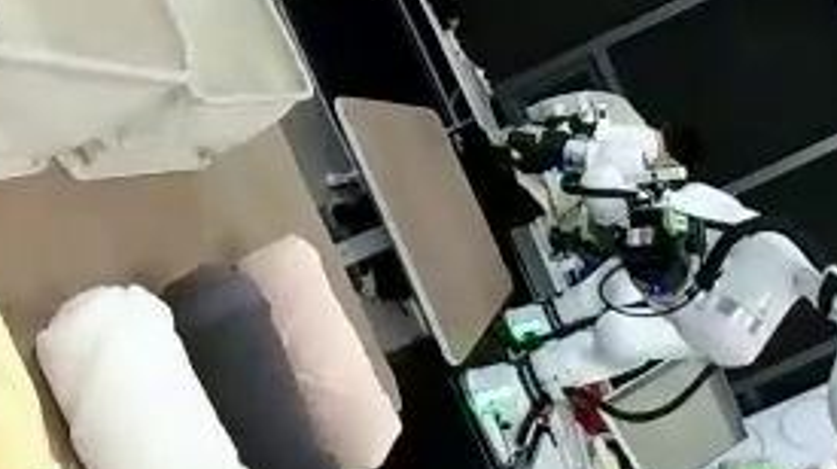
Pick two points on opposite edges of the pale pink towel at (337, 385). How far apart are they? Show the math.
Physical size ≈ 21.0 cm
Opposite edges: (268, 248), (376, 463)
Size in pixels = √((376 - 268)² + (463 - 248)²) = 241 px
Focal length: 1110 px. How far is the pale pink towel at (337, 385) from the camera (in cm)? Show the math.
Distance = focal length · physical size / size in pixels = 1110 · 21.0 / 241 = 96.7 cm
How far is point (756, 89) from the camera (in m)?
4.173
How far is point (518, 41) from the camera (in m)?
4.377
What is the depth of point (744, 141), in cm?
420.4
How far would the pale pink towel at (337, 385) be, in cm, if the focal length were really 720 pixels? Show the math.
Distance = focal length · physical size / size in pixels = 720 · 21.0 / 241 = 62.7 cm
